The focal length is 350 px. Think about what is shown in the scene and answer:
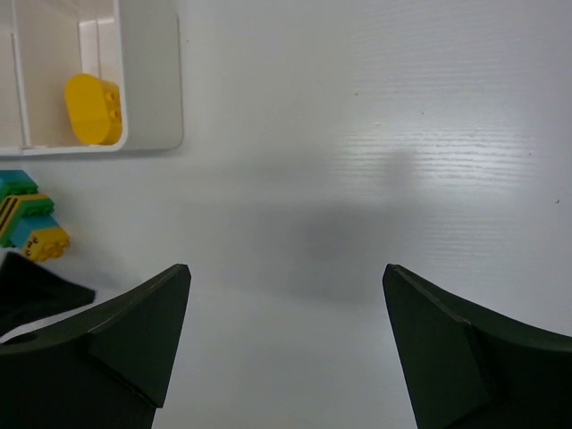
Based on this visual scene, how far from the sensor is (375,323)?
30.6cm

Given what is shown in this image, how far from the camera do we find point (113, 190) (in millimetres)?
364

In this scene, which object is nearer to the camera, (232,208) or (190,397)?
(232,208)

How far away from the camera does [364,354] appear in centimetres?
31.3

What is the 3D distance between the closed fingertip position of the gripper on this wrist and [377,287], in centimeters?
17.5

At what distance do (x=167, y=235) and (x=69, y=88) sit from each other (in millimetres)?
160

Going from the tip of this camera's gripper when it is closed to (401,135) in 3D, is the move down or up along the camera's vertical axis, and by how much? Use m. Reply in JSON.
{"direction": "up", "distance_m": 0.088}

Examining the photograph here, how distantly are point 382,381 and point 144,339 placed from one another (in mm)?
268

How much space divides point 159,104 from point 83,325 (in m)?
0.245

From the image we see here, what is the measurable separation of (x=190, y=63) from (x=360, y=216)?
208 millimetres

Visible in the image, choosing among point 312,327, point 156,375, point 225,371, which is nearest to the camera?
point 156,375

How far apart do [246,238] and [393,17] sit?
0.220m

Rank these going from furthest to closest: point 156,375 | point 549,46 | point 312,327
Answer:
point 312,327 → point 549,46 → point 156,375

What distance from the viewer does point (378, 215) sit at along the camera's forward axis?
0.963 ft

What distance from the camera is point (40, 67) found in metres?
0.306

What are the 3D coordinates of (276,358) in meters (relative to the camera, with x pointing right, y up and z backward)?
(-0.015, -0.135, -0.338)

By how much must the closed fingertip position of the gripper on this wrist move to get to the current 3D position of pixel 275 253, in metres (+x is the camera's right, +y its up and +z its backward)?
(-0.013, -0.010, -0.174)

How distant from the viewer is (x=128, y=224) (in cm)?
36.5

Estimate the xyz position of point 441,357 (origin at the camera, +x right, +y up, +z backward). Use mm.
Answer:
(40, -37, -93)

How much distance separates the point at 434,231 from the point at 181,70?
267 millimetres

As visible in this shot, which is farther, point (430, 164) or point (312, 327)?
point (312, 327)

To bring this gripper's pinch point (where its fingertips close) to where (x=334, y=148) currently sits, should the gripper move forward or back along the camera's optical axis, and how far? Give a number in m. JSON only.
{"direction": "forward", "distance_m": 0.147}

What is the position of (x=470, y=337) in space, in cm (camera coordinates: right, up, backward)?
(4.0, -2.7, -7.8)

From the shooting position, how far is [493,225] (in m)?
0.270

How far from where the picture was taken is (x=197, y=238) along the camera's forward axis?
344 mm

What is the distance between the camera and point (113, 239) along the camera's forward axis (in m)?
0.373

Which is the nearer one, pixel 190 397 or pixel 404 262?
pixel 404 262
